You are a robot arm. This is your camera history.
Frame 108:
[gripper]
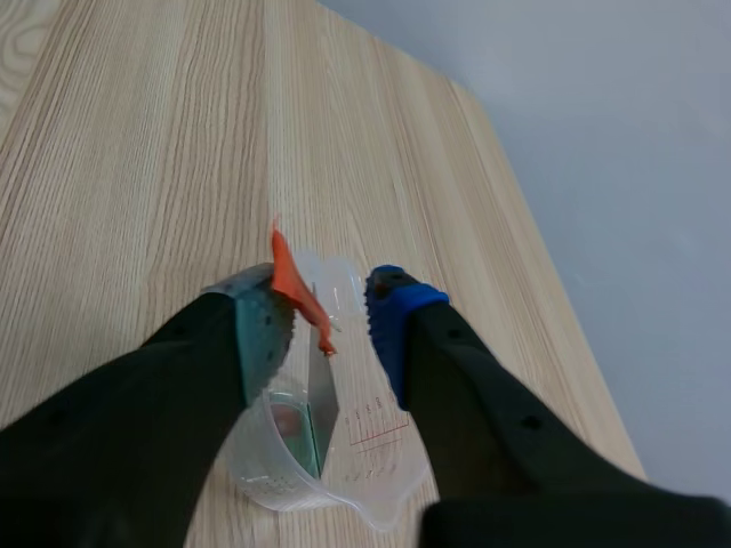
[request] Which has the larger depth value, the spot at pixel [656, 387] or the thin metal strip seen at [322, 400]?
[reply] spot at pixel [656, 387]
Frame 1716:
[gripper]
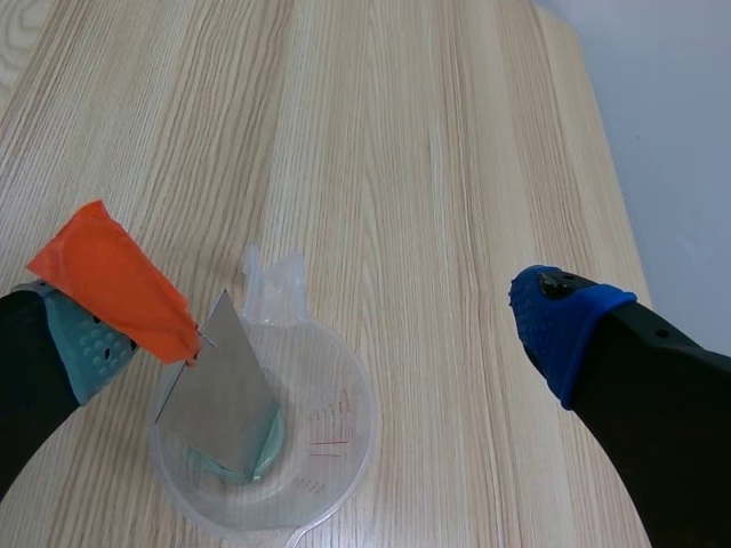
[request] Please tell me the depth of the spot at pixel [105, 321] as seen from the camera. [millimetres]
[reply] 88
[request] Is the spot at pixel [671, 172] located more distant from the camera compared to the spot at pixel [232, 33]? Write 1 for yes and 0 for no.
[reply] 1
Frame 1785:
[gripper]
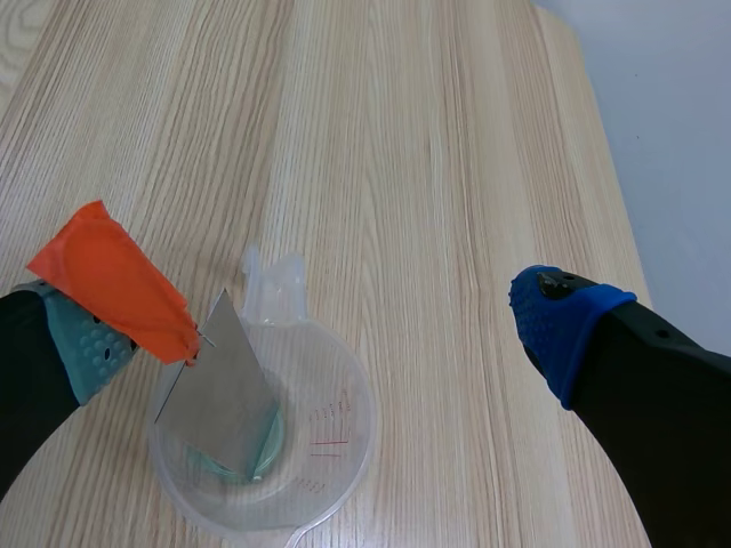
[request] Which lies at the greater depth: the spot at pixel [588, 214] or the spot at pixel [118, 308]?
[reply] spot at pixel [588, 214]
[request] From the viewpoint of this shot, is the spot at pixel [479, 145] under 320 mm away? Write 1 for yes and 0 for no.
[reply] 0
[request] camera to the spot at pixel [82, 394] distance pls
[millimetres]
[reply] 91
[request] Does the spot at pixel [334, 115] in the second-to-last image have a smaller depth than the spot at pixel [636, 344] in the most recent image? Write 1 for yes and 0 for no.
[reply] 0
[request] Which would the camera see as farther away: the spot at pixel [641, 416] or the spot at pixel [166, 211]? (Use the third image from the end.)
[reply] spot at pixel [641, 416]
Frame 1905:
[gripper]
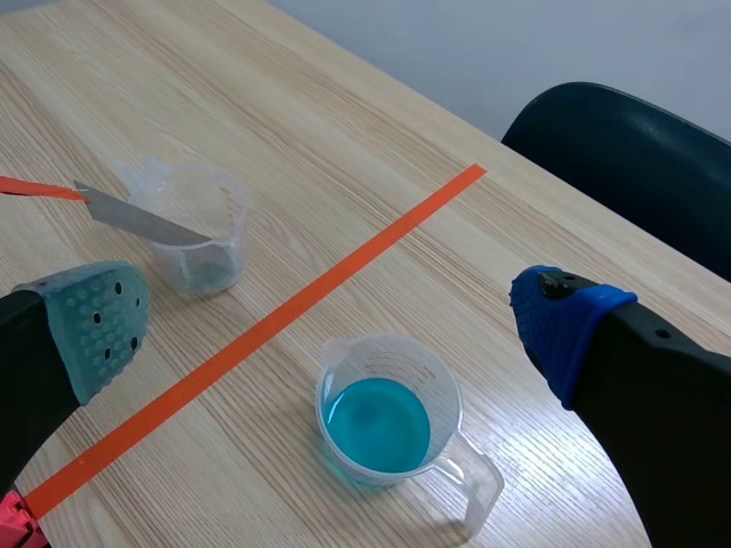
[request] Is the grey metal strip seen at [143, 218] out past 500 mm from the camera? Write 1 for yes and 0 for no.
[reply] 0
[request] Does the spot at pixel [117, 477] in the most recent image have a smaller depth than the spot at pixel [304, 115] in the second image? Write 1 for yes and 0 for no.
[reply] 1
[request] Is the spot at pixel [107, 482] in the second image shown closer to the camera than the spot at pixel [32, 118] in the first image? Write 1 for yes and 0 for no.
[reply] 1
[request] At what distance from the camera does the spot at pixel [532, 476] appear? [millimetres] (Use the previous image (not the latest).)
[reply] 323
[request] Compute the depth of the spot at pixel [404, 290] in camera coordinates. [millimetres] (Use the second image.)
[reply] 341
